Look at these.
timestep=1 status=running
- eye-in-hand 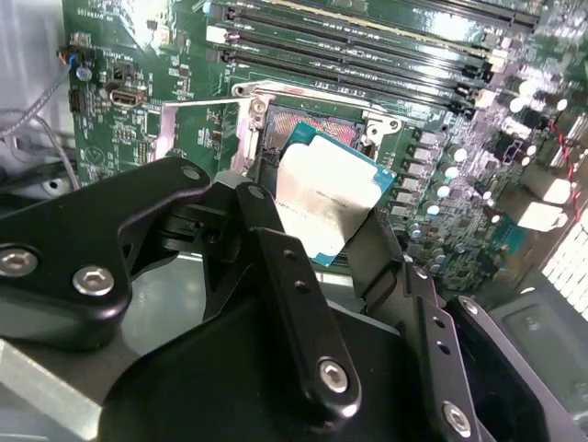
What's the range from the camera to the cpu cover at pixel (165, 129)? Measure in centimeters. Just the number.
16.8
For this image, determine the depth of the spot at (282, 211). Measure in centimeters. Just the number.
15.3
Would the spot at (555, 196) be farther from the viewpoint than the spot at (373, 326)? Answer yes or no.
Yes.
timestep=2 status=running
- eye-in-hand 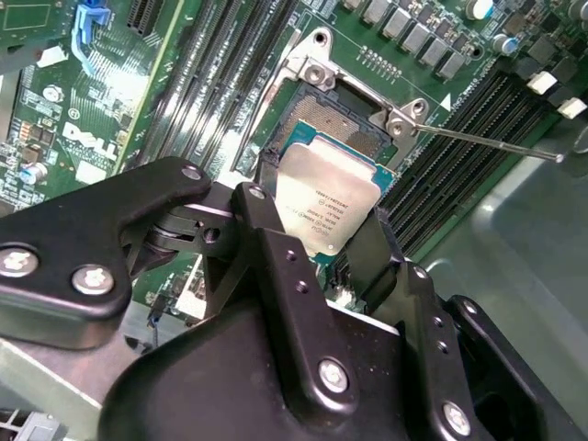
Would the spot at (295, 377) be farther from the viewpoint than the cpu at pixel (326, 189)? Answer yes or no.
No.
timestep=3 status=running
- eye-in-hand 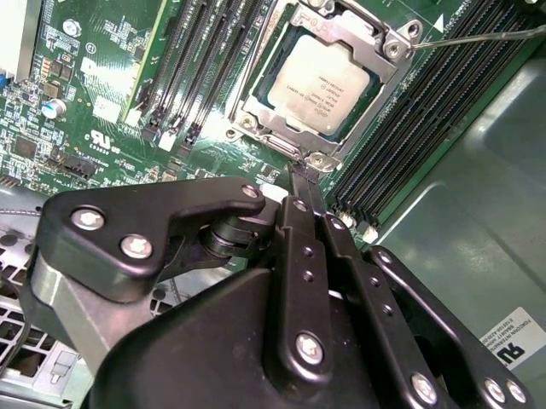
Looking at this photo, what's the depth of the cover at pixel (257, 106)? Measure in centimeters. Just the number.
18.0
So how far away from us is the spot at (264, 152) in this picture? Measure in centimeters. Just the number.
20.1
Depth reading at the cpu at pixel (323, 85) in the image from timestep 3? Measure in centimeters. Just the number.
17.4
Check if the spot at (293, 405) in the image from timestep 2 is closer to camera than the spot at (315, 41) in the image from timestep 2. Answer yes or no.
Yes.
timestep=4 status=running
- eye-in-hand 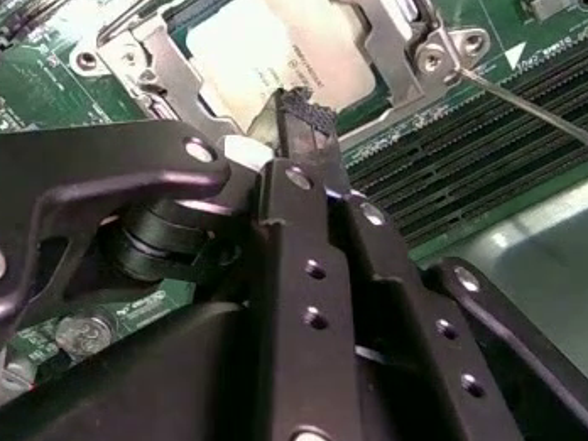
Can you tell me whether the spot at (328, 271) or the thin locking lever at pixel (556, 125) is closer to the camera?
spot at (328, 271)
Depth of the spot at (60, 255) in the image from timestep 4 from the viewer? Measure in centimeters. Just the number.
9.8
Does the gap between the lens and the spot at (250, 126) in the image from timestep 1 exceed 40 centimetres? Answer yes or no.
No.
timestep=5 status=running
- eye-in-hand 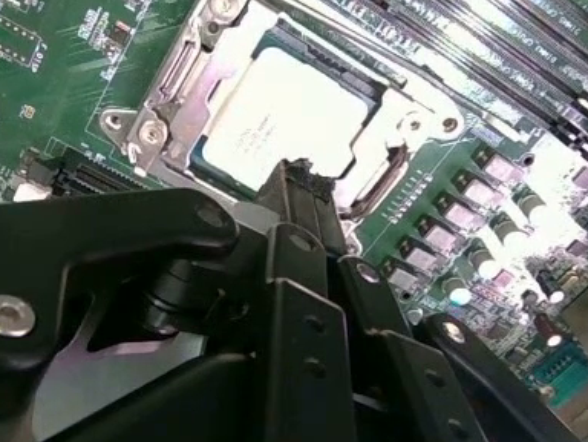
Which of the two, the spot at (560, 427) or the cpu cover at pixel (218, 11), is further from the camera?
cpu cover at pixel (218, 11)
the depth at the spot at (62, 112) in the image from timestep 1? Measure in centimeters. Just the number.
22.6
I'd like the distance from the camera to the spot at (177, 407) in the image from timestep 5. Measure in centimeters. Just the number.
7.7
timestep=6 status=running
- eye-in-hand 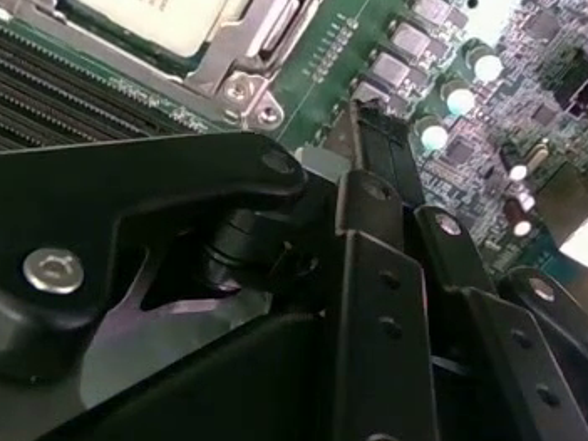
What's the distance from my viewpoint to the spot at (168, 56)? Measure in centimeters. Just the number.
18.9
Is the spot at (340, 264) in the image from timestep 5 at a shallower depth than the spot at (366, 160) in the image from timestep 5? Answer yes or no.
Yes.
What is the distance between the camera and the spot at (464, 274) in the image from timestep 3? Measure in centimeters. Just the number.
16.0
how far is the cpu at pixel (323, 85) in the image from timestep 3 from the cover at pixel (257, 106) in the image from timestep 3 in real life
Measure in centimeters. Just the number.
3.6
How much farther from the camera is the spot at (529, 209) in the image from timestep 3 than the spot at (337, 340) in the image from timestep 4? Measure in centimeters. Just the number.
6.1
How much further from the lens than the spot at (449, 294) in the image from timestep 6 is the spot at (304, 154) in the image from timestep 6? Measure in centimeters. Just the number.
2.7
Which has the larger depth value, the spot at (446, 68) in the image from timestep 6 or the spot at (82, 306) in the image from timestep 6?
spot at (446, 68) in the image from timestep 6
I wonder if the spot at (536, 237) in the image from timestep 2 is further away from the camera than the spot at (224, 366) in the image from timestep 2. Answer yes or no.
Yes.
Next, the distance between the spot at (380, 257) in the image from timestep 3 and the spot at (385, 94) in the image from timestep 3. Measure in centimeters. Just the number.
10.0
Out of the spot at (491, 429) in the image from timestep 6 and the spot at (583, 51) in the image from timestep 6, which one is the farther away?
spot at (583, 51) in the image from timestep 6
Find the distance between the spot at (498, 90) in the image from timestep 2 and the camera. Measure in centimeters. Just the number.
16.6
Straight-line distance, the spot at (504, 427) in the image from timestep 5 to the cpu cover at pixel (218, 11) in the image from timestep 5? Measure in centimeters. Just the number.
13.0
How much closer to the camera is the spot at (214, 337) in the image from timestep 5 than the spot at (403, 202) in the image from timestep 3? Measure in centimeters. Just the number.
11.0
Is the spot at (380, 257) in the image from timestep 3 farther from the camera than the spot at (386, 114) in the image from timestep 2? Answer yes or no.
No.
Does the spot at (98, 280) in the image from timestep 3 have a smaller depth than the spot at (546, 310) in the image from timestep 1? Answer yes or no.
Yes.
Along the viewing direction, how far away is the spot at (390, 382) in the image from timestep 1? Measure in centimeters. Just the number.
7.8
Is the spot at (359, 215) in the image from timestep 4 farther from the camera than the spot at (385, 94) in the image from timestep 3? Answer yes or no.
No.
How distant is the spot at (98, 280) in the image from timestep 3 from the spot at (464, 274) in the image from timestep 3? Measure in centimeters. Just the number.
15.8
